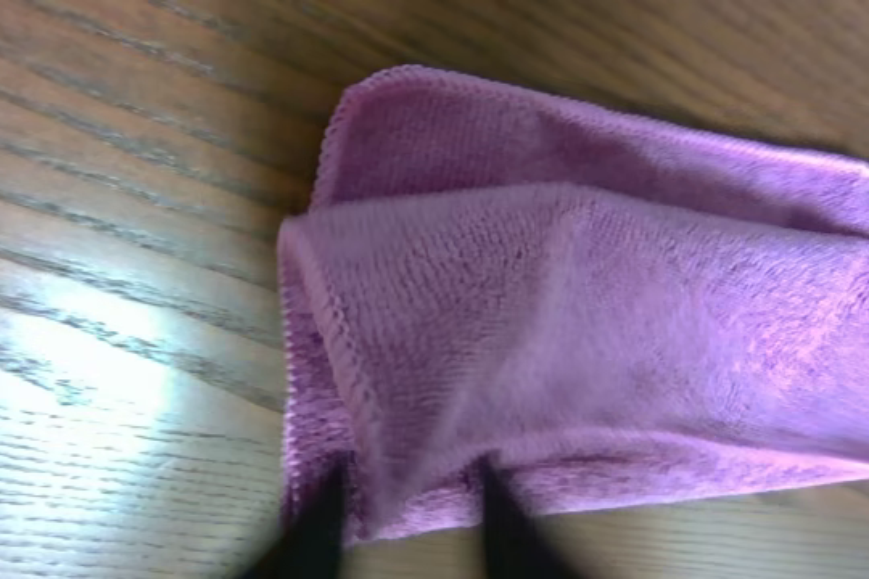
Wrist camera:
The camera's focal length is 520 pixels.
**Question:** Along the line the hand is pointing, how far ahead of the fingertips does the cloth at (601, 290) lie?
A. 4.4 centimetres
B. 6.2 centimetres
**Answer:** B.

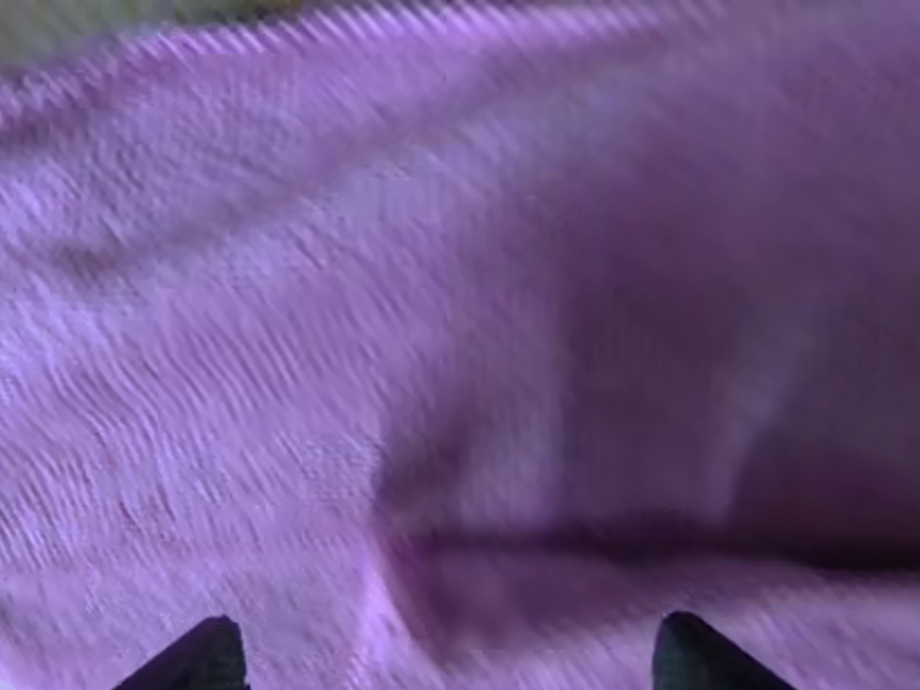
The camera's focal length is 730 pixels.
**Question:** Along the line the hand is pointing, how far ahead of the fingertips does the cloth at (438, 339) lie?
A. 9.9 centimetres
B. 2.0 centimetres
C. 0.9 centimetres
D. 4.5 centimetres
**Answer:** D.

